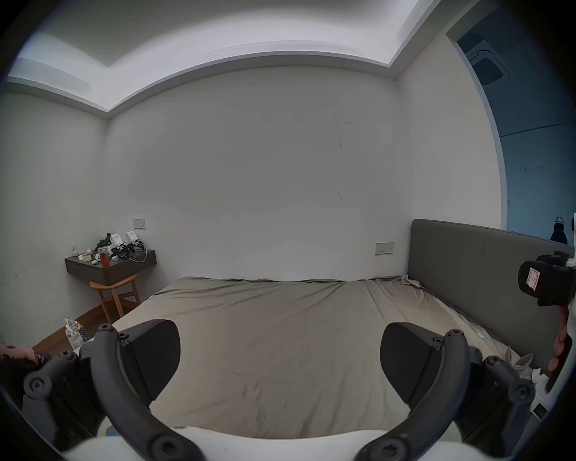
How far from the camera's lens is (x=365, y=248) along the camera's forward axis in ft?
4.399

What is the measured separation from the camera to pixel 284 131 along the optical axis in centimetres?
123.7

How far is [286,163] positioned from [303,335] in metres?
1.110

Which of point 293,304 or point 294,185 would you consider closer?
point 293,304

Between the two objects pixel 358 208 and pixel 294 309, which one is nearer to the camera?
pixel 294 309

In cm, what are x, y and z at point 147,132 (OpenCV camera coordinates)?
(-132.8, -96.0, 121.2)

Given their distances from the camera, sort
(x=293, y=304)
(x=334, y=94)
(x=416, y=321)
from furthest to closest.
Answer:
(x=334, y=94)
(x=293, y=304)
(x=416, y=321)

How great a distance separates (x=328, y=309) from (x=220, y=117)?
1.600 m

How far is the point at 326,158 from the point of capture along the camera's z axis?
1261mm

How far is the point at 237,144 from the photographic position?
4.092 feet

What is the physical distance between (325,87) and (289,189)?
0.950 meters

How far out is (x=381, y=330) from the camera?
0.702 m

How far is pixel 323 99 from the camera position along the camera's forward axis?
3.932ft

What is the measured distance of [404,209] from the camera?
130.0 centimetres

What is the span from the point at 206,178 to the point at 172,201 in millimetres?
366

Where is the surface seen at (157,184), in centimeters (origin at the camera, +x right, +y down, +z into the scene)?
(-114.3, -41.9, 127.9)

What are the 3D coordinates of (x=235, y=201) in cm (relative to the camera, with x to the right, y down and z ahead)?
(-39.5, -21.7, 130.2)

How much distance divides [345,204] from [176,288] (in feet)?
4.624

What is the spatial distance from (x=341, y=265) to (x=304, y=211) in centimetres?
51.6

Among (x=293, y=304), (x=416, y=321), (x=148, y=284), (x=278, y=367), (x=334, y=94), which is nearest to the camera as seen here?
(x=278, y=367)

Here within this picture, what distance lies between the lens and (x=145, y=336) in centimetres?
5.7

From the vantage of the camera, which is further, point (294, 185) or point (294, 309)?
point (294, 185)

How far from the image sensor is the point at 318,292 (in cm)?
116.4
